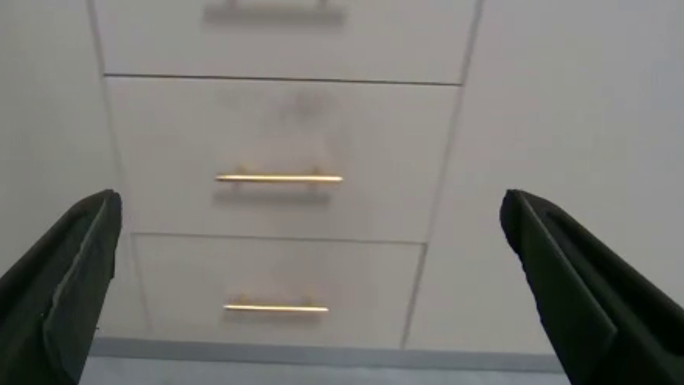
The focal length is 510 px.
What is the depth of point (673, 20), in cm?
51.7
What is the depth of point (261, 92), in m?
0.567
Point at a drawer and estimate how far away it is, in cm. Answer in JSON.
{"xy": [380, 30], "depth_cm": 52.8}
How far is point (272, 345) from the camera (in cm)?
84.1
